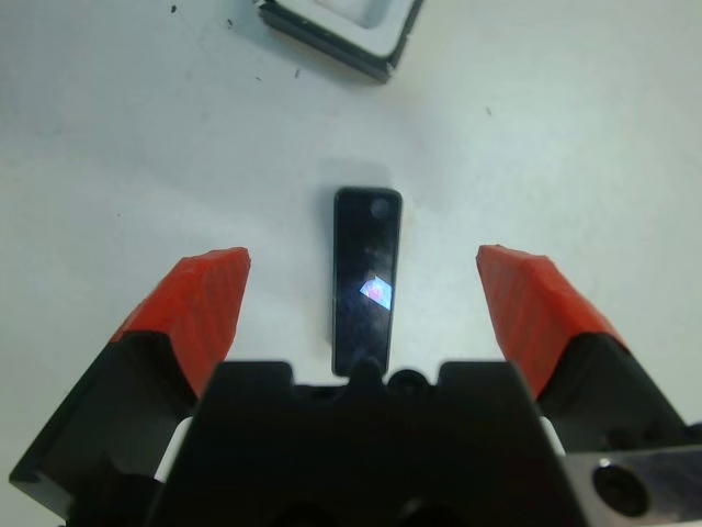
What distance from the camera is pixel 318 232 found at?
0.147 m

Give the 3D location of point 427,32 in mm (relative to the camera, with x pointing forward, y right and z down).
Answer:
(120, 24, -93)

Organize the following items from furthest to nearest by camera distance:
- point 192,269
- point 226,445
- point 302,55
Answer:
point 302,55, point 192,269, point 226,445

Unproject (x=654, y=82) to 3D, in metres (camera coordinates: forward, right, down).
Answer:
(0.131, 0.121, -0.083)

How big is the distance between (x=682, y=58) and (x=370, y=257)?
152 mm

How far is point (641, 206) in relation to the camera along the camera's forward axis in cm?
15.1

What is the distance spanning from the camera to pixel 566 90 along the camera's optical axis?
0.130 m

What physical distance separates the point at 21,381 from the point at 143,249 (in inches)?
4.24

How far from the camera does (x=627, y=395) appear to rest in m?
0.063

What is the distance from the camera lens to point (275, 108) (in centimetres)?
12.7

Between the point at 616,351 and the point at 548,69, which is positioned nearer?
the point at 616,351

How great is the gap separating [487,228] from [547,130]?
4.6cm

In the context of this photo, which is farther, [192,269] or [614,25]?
[614,25]

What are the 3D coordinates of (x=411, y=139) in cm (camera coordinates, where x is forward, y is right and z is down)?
(13.4, 2.1, -5.9)

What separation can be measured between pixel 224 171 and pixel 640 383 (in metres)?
0.146

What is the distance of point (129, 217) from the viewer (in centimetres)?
13.9

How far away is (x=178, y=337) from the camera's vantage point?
75 mm

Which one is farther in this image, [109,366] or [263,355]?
[263,355]

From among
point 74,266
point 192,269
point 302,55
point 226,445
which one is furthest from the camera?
point 74,266

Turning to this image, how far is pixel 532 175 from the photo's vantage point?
0.143 metres

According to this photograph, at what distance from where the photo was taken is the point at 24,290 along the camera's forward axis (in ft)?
0.485

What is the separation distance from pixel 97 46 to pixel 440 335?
0.186 m

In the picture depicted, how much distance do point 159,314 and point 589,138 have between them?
0.171m
